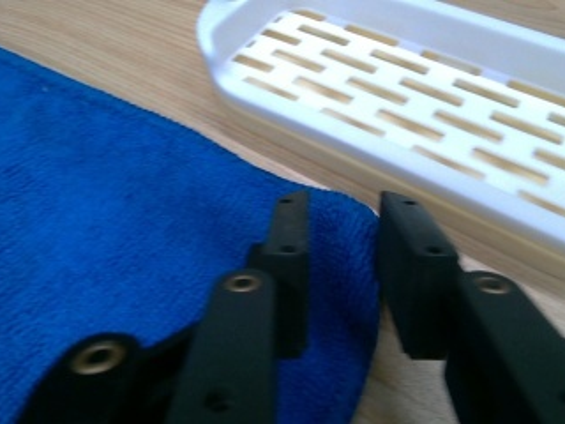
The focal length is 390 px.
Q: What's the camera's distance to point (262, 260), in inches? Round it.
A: 3
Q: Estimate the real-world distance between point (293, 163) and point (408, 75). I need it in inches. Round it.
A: 2
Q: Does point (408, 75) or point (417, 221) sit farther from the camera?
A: point (408, 75)
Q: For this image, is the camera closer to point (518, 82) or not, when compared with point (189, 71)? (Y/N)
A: Y
